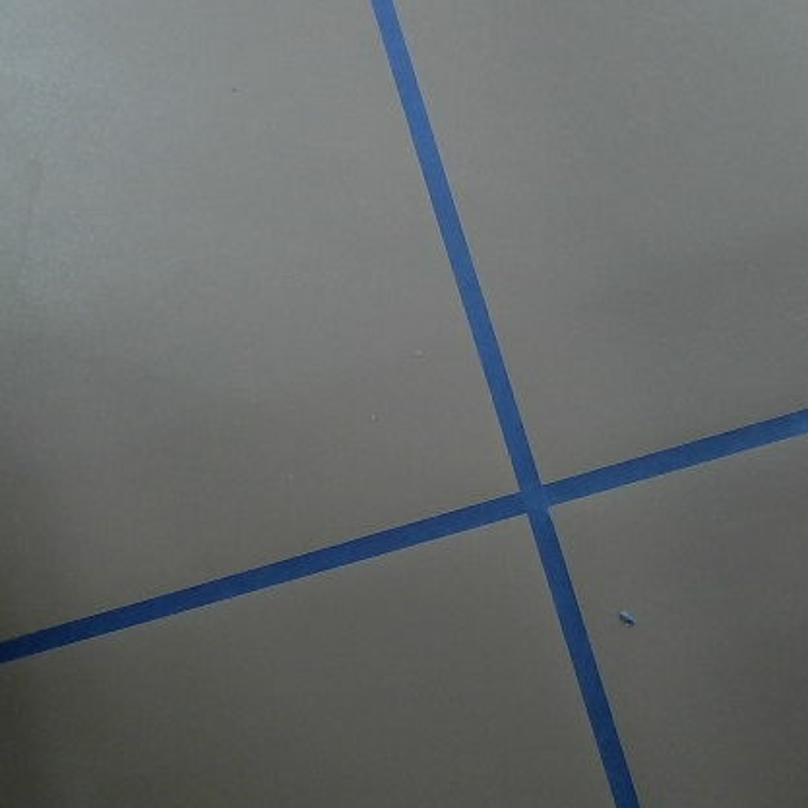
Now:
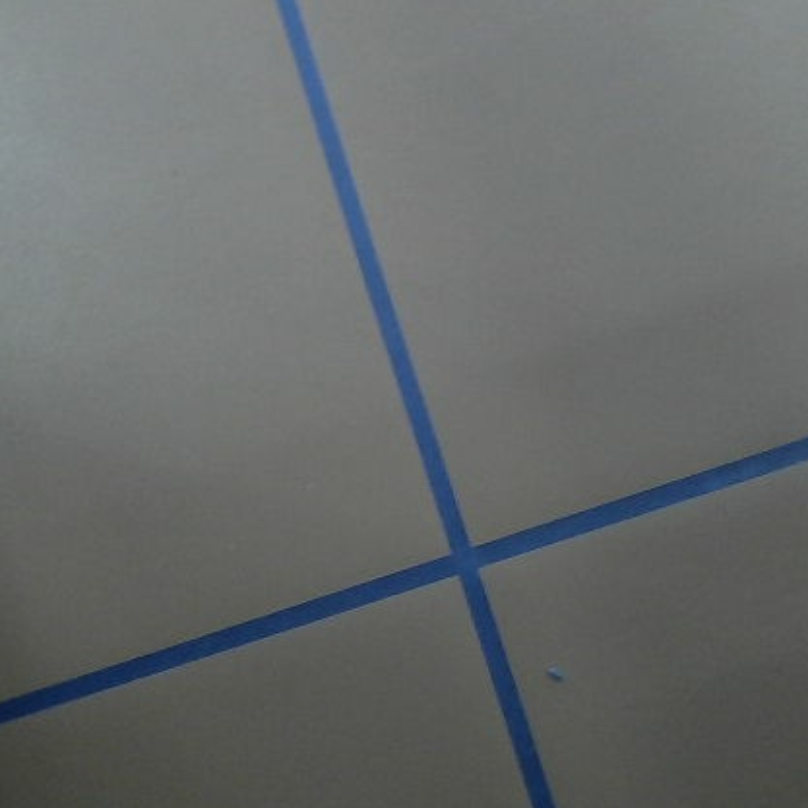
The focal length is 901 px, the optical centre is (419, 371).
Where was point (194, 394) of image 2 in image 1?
[253, 319]
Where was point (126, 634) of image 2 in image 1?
[180, 564]
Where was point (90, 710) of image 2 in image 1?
[142, 640]
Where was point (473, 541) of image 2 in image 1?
[544, 479]
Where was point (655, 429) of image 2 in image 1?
[741, 365]
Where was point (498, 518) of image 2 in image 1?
[570, 455]
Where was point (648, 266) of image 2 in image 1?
[738, 192]
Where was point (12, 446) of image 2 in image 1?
[64, 369]
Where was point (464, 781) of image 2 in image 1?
[527, 725]
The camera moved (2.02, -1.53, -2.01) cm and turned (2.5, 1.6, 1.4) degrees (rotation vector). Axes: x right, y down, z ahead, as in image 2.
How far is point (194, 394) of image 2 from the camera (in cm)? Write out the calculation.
Match in image 1: (253, 319)
Lens distortion: small
Corrected for the turn = (253, 319) rotated by (-2.5, -1.6, -1.4) degrees = (226, 363)
Parallax in x = 226 - 194 = 32 px
Pixels from centre = 226 - 419 = -193 px
Depth = (focal length · move right - pixels from centre · move ahead) / parallax = (901 · 2.02 - (-193) · (-2.01)) / 32 = (1820.02 - 387.93) / 32 = 1432.09 / 32 = 44.8 cm
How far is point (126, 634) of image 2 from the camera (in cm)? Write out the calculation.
Match in image 1: (180, 564)
Lens distortion: small
Corrected for the turn = (180, 564) rotated by (-2.5, -1.6, -1.4) degrees = (156, 613)
Parallax in x = 156 - 126 = 30 px
Pixels from centre = 156 - 419 = -263 px
Depth = (focal length · move right - pixels from centre · move ahead) / parallax = (901 · 2.02 - (-263) · (-2.01)) / 30 = (1820.02 - 528.63) / 30 = 1291.39 / 30 = 43.0 cm
